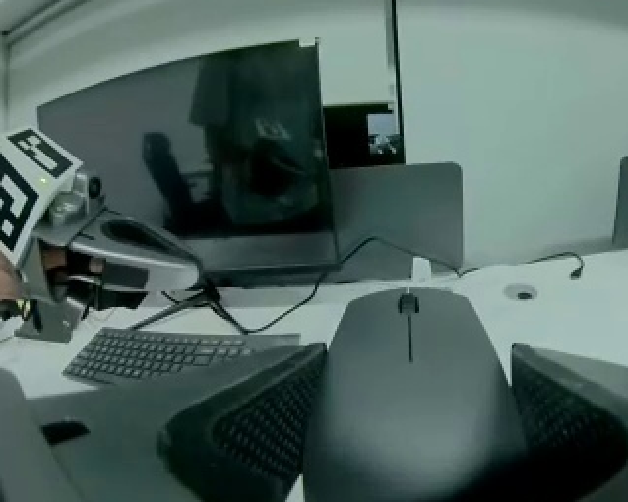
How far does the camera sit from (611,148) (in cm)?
59.3

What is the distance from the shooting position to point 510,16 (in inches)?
21.83

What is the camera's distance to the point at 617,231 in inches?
18.26

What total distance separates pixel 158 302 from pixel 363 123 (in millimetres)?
692

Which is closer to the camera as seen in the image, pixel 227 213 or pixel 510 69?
pixel 227 213

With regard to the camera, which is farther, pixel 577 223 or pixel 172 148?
pixel 577 223

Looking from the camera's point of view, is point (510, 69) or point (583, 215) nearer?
point (510, 69)

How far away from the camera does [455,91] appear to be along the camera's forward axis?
0.680 meters

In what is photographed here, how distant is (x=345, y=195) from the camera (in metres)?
0.575

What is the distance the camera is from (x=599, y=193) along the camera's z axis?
65.6 cm

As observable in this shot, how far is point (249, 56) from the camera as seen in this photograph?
15.78 inches

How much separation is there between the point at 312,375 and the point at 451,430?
0.044 meters

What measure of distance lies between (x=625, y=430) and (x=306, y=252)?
47.8cm

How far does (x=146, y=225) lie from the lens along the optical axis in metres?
0.291

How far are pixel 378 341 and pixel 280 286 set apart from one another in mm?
612

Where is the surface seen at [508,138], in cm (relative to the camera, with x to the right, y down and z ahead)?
(54.7, -31.9, 68.3)

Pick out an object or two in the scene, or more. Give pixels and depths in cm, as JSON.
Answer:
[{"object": "black computer mouse", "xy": [408, 432], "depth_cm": 7.0}]

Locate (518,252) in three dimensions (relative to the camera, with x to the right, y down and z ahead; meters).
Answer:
(0.636, 0.027, 0.794)
